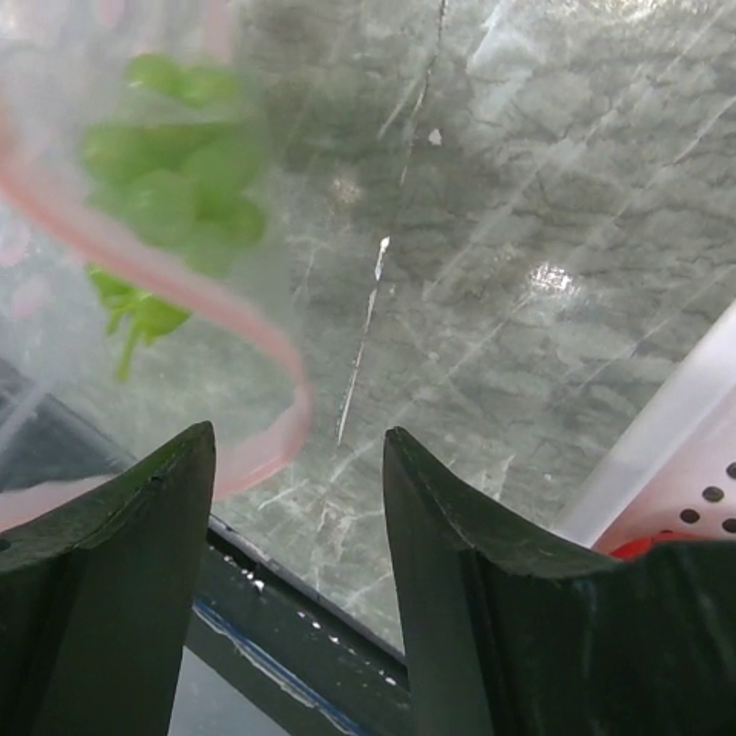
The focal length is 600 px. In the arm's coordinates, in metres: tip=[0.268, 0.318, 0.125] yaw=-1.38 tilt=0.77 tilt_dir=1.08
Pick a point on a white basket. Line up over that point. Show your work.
White basket: pixel (701, 466)
Where the gripper would land: (478, 318)
Error right in the image ≈ 0.082 m
Error up in the image ≈ -0.033 m
Image right, in the arm's axes = (cos(yaw), sin(yaw)) = (cos(-1.38), sin(-1.38)) = (0.190, -0.982)
Image up, in the arm's axes = (-sin(yaw), cos(yaw)) = (0.982, 0.190)
Move = error right · image right + error up · image up = 0.082 · (0.190, -0.982) + (-0.033) · (0.982, 0.190) = (-0.017, -0.087) m
Goal = tip + move = (0.268, 0.318) + (-0.017, -0.087) = (0.251, 0.231) m
Length of the move = √((-0.017)² + (-0.087)²) = 0.089 m
Already lined up (within 0.02 m)? 0.089 ≥ 0.02, so no
